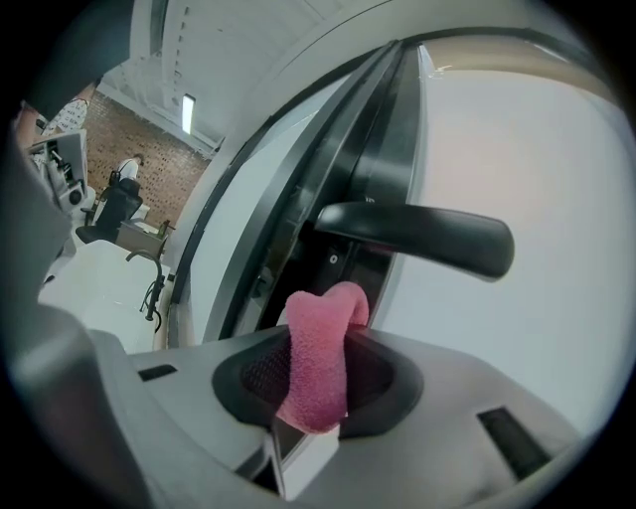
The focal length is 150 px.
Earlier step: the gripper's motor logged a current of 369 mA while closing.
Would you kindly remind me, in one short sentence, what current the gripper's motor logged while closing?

The gripper's motor logged a current of 369 mA.

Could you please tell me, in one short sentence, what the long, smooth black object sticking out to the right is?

It is a lever-style door handle.

Which is farther away in this picture, the point at (405,165) or the cloth located at (324,349)? Return JSON.

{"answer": "point at (405,165)"}

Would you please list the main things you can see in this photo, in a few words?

Gripper, soft fuzzy item, dark lever handle, white panels, office-style chair, ceiling light.

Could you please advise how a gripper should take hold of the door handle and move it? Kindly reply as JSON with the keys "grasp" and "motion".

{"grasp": "close gently around the lever without scraping the surface behind it", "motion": "turn it slowly and stop if it resists"}

